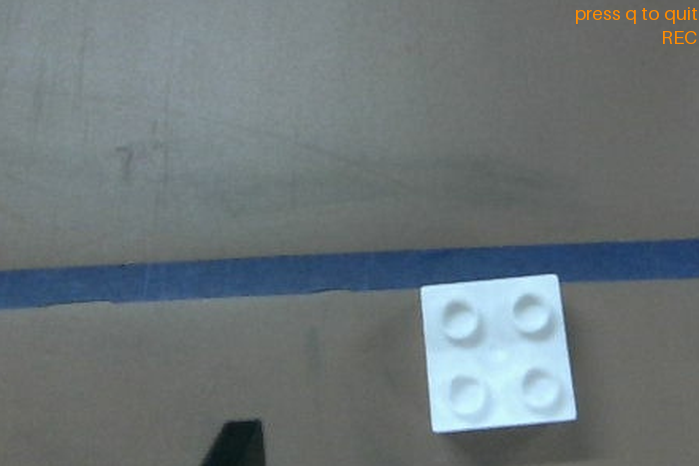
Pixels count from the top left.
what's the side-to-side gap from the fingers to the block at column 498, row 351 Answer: 0.3 centimetres right.
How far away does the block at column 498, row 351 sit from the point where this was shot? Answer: 16.5 centimetres.
